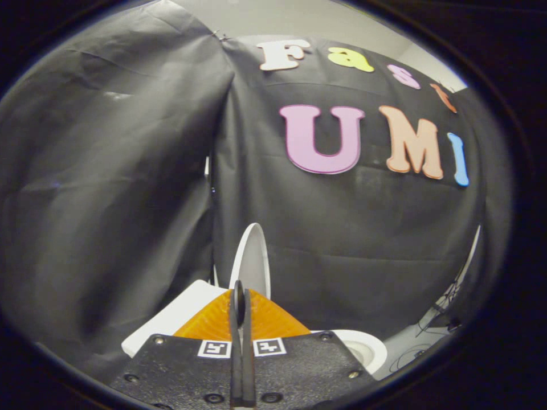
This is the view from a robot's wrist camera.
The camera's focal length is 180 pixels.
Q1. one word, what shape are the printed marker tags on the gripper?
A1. square

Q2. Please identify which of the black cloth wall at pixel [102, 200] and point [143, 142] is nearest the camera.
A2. The black cloth wall at pixel [102, 200].

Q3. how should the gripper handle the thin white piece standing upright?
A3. Pinch it gently by its edge and move it slowly so it doesn't tip or crack.

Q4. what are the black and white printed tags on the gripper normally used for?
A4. visual tracking by a camera

